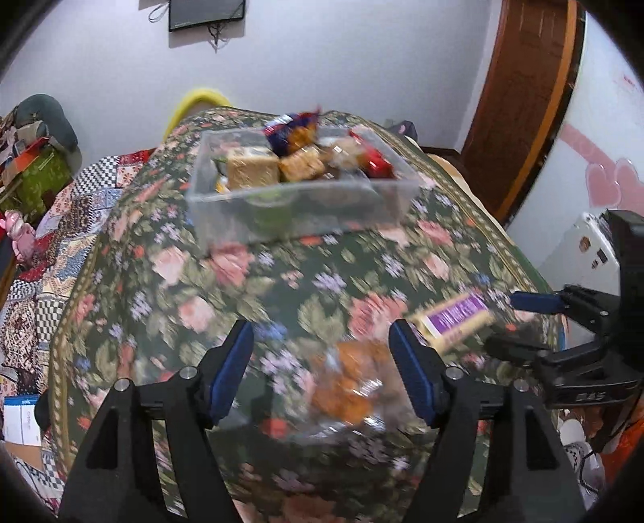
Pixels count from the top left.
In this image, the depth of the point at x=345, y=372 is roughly 14cm.
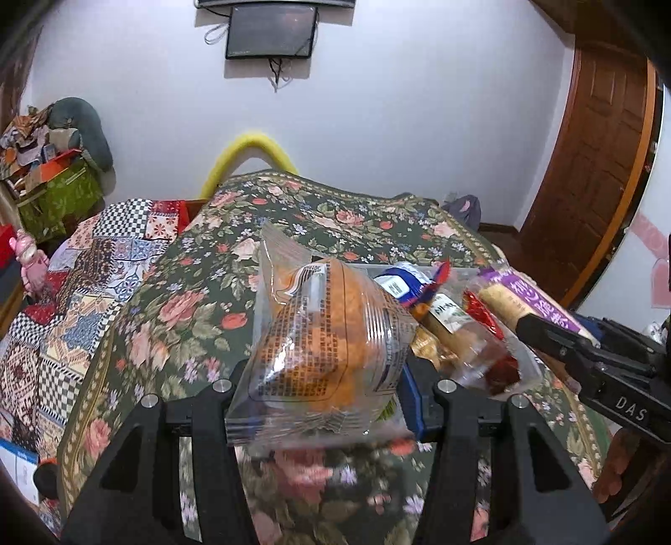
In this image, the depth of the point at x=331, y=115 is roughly 113cm.
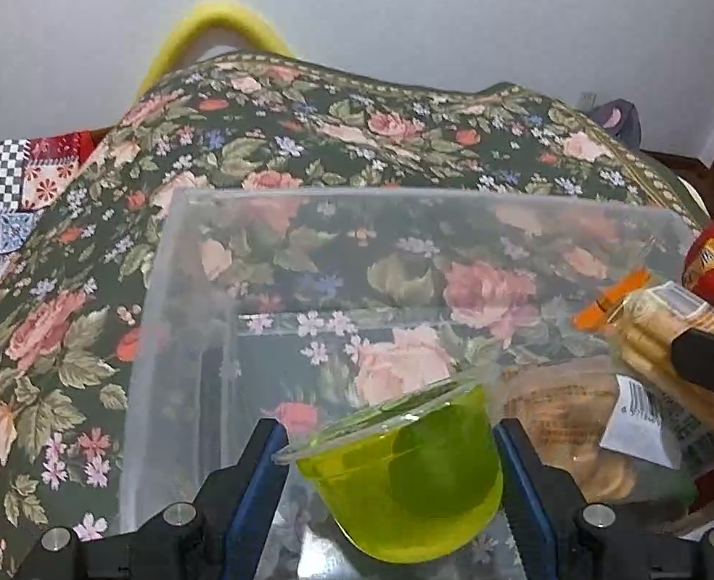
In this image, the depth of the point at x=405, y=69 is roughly 126cm.
